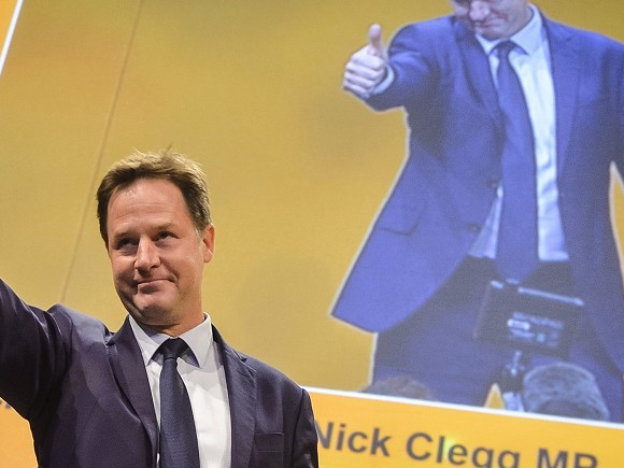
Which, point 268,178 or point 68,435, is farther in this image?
point 268,178

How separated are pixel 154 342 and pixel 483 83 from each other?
5.12 feet

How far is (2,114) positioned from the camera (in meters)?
2.87

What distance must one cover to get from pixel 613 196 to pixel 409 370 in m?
0.75

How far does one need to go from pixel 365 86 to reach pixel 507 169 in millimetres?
476

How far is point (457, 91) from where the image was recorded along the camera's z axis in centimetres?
281

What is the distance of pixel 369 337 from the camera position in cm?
257

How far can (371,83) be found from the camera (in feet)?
9.35

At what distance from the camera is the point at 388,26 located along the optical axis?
2937 millimetres

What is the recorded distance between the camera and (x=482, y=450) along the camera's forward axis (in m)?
2.47

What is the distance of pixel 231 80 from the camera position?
9.44ft

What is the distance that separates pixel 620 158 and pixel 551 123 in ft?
0.69

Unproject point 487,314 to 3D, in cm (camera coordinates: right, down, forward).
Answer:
(46, 21, 257)

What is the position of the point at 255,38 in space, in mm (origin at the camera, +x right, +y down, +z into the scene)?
(-171, -592, 2934)

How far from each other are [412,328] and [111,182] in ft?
3.80

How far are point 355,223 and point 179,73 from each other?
716 mm

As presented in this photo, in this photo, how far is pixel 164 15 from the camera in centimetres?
299

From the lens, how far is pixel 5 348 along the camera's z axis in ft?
4.53

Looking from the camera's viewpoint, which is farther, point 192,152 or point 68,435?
point 192,152

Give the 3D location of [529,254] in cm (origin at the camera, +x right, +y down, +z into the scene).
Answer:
(58, 5, 263)

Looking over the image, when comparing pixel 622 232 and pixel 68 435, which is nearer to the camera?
pixel 68 435
